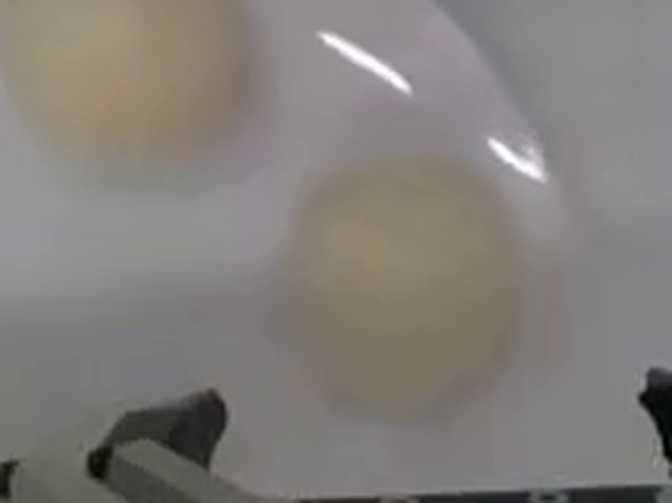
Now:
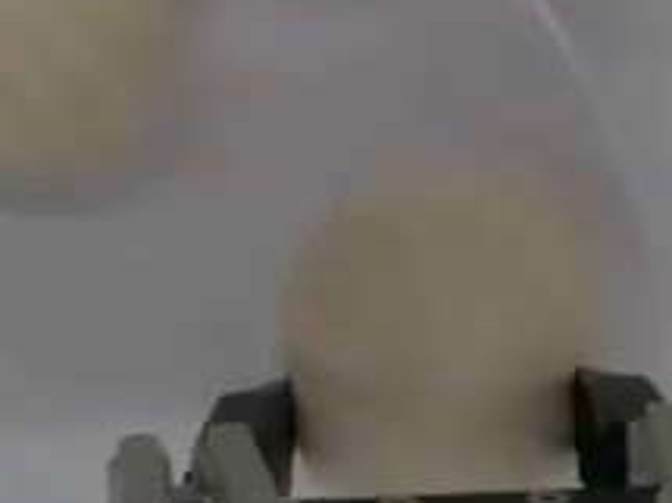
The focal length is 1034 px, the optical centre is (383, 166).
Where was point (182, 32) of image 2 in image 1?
[238, 84]
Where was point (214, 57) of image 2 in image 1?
[259, 100]
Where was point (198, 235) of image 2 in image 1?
[257, 220]
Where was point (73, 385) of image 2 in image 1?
[179, 326]
